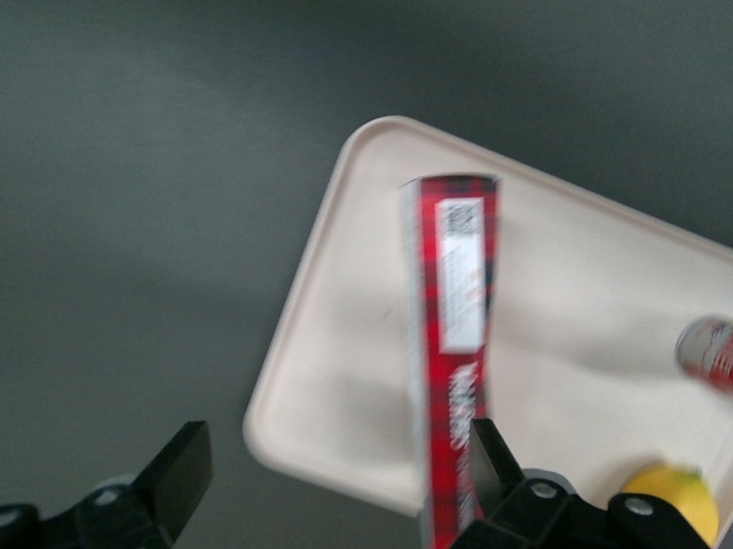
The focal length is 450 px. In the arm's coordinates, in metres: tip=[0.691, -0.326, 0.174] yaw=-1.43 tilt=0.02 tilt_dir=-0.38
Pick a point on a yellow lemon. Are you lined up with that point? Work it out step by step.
Yellow lemon: at (680, 486)
Where the gripper would land: (349, 320)
Gap right in the image ≈ 0.236 m
Gap up in the image ≈ -0.122 m
Image right, in the arm's axes = (cos(yaw), sin(yaw)) = (cos(-1.43), sin(-1.43)) = (0.140, -0.990)
Image up, in the arm's axes = (-sin(yaw), cos(yaw)) = (0.990, 0.140)
Move = gap right × image right + gap up × image up = 0.236 × (0.140, -0.990) + (-0.122) × (0.990, 0.140) = (-0.088, -0.251) m
New position = tip + move = (0.691, -0.326) + (-0.088, -0.251) = (0.603, -0.577) m
Distance to move = √((-0.088)² + (-0.251)²) = 0.266 m
Lined up (within 0.02 m)? 0.266 ≥ 0.02, so no
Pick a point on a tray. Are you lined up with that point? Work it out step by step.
Tray: at (601, 283)
Where the gripper would land: (349, 320)
Gap right in the image ≈ 0.182 m
Gap up in the image ≈ 0.024 m
Image right, in the arm's axes = (cos(yaw), sin(yaw)) = (cos(-1.43), sin(-1.43)) = (0.140, -0.990)
Image up, in the arm's axes = (-sin(yaw), cos(yaw)) = (0.990, 0.140)
Move = gap right × image right + gap up × image up = 0.182 × (0.140, -0.990) + 0.024 × (0.990, 0.140) = (0.049, -0.177) m
New position = tip + move = (0.691, -0.326) + (0.049, -0.177) = (0.740, -0.503) m
Distance to move = √(0.049² + (-0.177)²) = 0.184 m
Lined up (within 0.02 m)? 0.184 ≥ 0.02, so no
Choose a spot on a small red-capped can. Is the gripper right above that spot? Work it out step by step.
Small red-capped can: at (703, 349)
Where the gripper would land: (349, 320)
Gap right in the image ≈ 0.247 m
Gap up in the image ≈ -0.021 m
Image right, in the arm's axes = (cos(yaw), sin(yaw)) = (cos(-1.43), sin(-1.43)) = (0.140, -0.990)
Image up, in the arm's axes = (-sin(yaw), cos(yaw)) = (0.990, 0.140)
Move = gap right × image right + gap up × image up = 0.247 × (0.140, -0.990) + (-0.021) × (0.990, 0.140) = (0.014, -0.247) m
New position = tip + move = (0.691, -0.326) + (0.014, -0.247) = (0.705, -0.573) m
Distance to move = √(0.014² + (-0.247)²) = 0.247 m
Lined up (within 0.02 m)? 0.247 ≥ 0.02, so no
